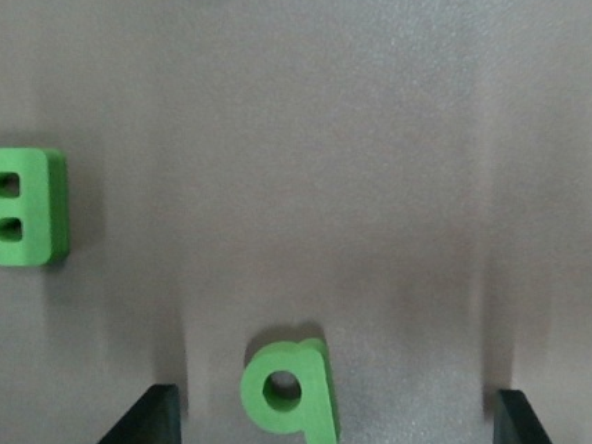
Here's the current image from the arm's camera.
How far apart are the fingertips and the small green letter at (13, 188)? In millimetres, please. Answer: 113
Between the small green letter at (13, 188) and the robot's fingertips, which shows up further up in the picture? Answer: the small green letter at (13, 188)
